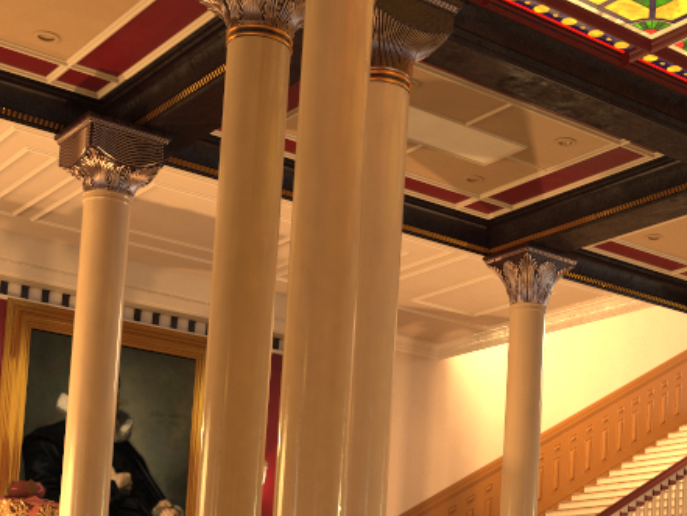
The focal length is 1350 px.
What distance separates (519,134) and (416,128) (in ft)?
2.72

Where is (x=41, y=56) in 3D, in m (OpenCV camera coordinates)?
(-2.16, -1.38, 10.60)

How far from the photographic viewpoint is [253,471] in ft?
24.1

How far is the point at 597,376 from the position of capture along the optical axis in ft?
67.1

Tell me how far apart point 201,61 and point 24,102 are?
1.68m

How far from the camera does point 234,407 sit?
7379 mm

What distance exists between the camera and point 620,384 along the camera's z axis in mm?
20683

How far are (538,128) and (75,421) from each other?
13.9ft

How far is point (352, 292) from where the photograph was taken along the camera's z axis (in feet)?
22.8

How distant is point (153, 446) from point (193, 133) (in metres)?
5.92

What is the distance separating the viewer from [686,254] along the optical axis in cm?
1392

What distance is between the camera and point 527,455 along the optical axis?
1260 cm

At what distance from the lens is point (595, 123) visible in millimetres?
10189

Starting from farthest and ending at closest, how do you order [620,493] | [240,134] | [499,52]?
[620,493], [499,52], [240,134]

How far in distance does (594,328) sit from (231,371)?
45.5 feet

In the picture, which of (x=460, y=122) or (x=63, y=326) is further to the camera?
(x=63, y=326)

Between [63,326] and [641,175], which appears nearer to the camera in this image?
[641,175]

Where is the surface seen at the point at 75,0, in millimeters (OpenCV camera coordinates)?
(-1758, -1627, 9773)

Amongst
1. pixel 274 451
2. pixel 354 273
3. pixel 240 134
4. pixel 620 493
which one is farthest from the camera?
pixel 620 493

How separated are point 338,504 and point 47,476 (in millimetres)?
9195

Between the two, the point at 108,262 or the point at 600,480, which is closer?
the point at 108,262

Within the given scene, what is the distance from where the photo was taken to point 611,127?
10216 millimetres

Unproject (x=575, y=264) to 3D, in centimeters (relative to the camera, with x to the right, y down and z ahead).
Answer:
(223, 5, 1322)
